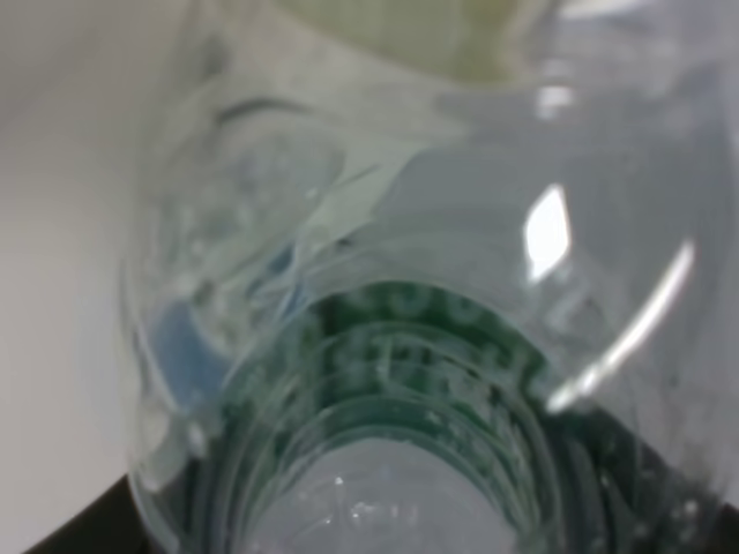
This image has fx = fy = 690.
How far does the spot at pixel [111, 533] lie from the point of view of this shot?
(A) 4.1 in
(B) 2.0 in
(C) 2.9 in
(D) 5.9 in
(A)
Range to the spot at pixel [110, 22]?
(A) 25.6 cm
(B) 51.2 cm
(A)
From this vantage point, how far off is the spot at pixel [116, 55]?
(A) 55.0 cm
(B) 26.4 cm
(B)
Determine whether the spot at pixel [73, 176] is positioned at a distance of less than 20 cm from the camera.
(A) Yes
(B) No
(B)
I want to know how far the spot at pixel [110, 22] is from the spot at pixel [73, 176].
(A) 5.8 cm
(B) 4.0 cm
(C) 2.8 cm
(A)
